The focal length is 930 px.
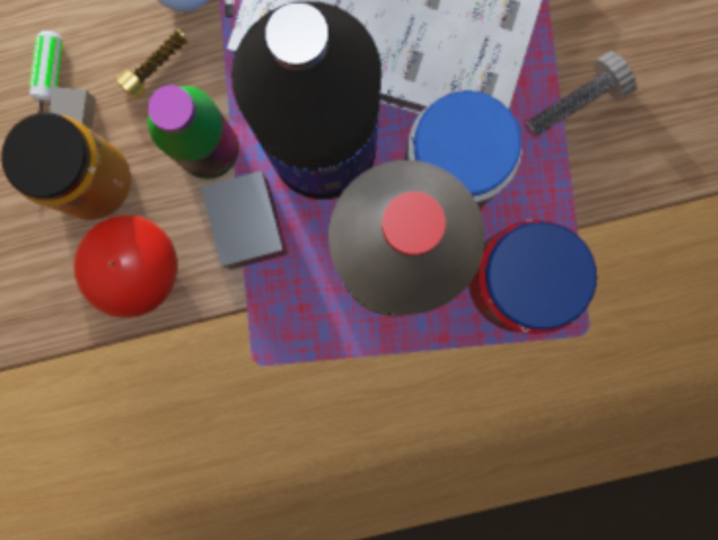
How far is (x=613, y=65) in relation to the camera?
2.405 ft

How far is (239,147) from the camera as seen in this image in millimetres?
767

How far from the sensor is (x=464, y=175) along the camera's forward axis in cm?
62.0

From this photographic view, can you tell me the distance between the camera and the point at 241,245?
2.325ft

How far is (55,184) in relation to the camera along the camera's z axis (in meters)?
0.640

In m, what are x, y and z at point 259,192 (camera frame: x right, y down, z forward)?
(-0.077, -0.060, 0.711)

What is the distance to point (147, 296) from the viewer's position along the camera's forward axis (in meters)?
0.700

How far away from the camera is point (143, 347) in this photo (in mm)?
1456

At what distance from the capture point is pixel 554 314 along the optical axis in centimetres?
66.2

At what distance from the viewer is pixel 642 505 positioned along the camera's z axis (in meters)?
1.264
